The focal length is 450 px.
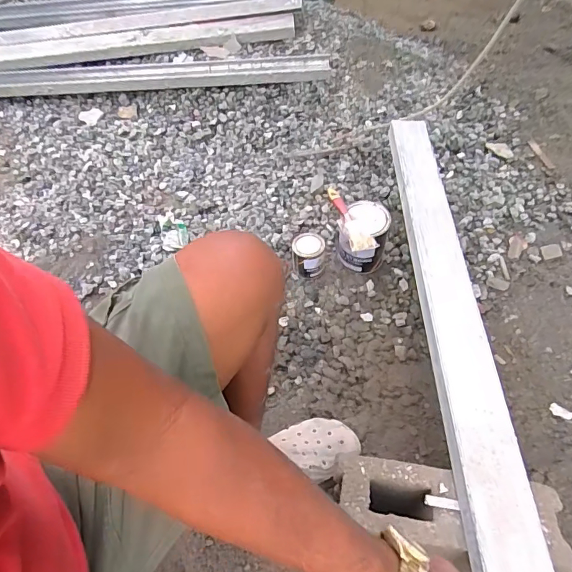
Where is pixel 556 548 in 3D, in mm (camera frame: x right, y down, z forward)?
(326, 315, 538)

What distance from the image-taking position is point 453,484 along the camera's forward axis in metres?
0.582

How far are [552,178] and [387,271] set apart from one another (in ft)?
1.922

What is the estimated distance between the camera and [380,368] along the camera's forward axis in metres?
0.906

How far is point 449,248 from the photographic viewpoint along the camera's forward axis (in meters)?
0.764

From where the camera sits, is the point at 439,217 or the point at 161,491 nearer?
the point at 161,491

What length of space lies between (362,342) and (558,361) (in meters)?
0.388

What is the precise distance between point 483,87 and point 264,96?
0.733m

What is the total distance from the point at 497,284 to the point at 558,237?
0.773ft

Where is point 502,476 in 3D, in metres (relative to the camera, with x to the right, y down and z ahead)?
(0.262, 0.231, 0.540)

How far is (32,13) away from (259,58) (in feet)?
3.263

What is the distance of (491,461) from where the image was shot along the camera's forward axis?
0.552m

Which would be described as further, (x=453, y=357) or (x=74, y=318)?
(x=453, y=357)

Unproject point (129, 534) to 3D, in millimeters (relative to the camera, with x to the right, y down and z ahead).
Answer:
(-143, 228, 410)

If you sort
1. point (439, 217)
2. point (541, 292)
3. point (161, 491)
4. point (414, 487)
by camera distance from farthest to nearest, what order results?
point (541, 292)
point (439, 217)
point (414, 487)
point (161, 491)

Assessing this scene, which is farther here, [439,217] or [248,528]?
[439,217]

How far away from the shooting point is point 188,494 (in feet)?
0.990

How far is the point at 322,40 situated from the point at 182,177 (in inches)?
29.33

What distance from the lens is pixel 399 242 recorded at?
1.076 metres

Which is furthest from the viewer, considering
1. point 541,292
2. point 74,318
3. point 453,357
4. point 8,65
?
point 8,65

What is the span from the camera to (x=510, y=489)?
53.4 cm

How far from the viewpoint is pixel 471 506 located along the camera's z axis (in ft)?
1.719

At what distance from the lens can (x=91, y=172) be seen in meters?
1.351
